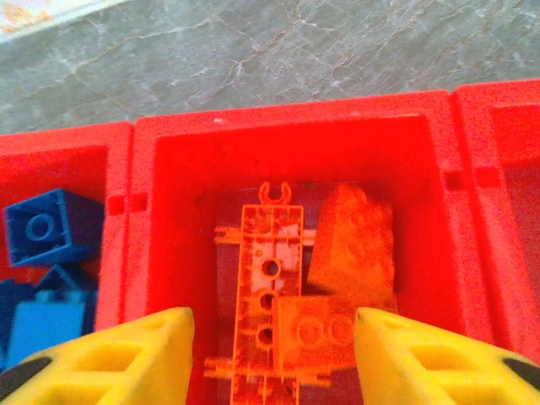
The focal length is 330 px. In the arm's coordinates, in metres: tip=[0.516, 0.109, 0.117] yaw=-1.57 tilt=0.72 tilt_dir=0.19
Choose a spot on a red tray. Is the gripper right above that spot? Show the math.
Red tray: pixel (498, 114)
Spot straight below the gripper: (294, 309)
Gap right in the image ≈ 0.078 m
Gap up in the image ≈ 0.069 m
Image right, in the arm's axes = (cos(yaw), sin(yaw)) = (cos(-1.57), sin(-1.57)) = (0.001, -1.000)
Image up, in the arm's axes = (-sin(yaw), cos(yaw)) = (1.000, 0.001)
Move = gap right × image right + gap up × image up = 0.078 × (0.001, -1.000) + 0.069 × (1.000, 0.001) = (0.069, -0.078) m
Goal = tip + move = (0.516, 0.109) + (0.069, -0.078) = (0.585, 0.031) m
Length of the move = √(0.069² + (-0.078)²) = 0.104 m
Lined up (within 0.02 m)? 0.104 ≥ 0.02, so no
